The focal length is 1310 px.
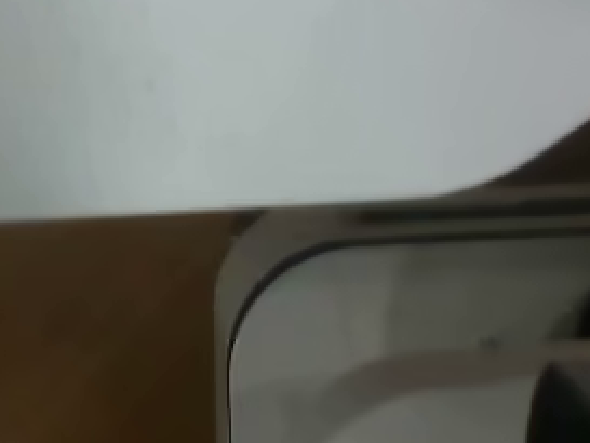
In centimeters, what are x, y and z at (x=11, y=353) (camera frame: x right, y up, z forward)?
(-21.4, -10.0, 98.6)

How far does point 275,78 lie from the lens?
246mm

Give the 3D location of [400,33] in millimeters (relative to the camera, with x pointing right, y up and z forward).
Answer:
(20, 35, 247)

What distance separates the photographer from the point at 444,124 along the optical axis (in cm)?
25.2

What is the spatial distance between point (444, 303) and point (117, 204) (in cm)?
38.9

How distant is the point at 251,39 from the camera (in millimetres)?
244

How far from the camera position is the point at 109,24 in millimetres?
240

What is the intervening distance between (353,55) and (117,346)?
770mm

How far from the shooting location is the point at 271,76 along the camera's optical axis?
9.68 inches

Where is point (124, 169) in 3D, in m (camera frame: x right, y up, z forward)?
(-0.032, 0.010, 0.248)

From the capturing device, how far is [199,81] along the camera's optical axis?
244mm

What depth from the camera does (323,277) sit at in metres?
0.611

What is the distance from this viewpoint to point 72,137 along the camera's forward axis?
0.803ft

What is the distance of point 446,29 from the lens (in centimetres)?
24.8
